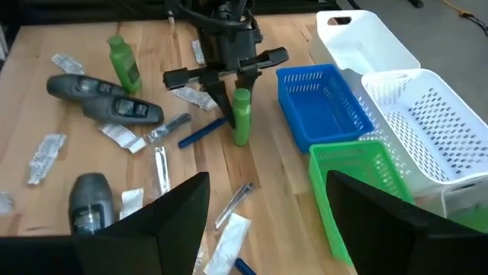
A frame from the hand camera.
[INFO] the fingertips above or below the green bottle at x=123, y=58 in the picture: Below.
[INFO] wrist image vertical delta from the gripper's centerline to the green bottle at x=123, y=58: Up by 3.6cm.
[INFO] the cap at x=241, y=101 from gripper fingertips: 22.6cm.
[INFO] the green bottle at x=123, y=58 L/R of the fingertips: Left.
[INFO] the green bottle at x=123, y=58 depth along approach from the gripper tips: 30.4cm.
